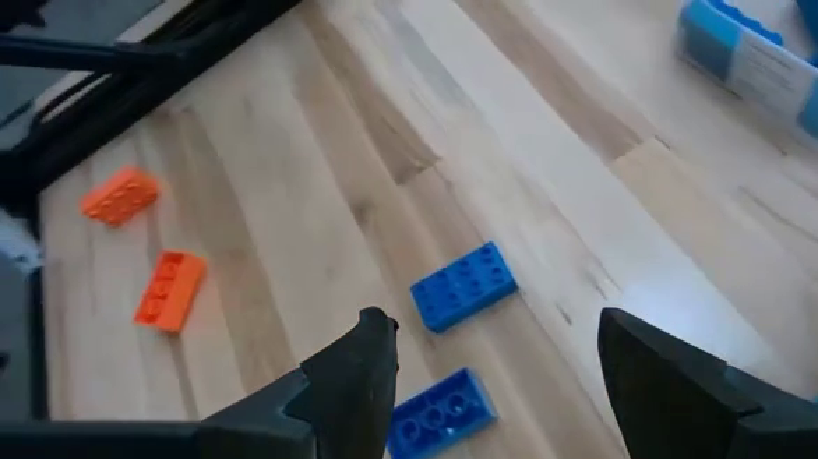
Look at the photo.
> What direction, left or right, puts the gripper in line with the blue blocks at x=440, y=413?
Left
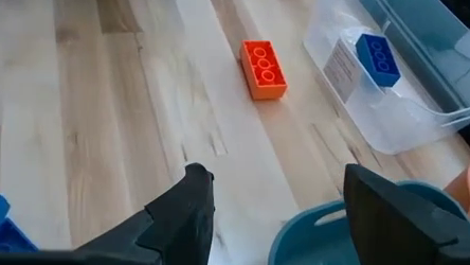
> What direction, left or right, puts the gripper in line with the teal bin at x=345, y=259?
Right
